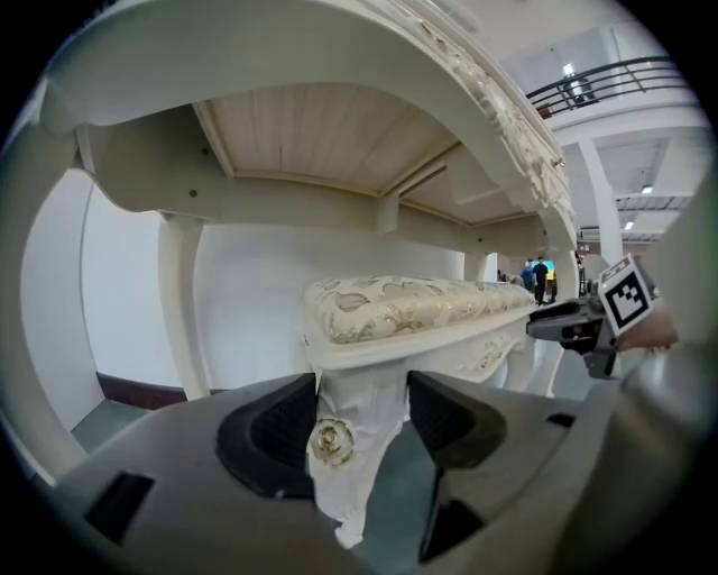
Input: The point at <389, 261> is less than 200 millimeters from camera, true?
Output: No
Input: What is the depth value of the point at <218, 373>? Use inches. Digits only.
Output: 13.9
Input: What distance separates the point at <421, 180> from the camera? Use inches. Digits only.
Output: 10.8
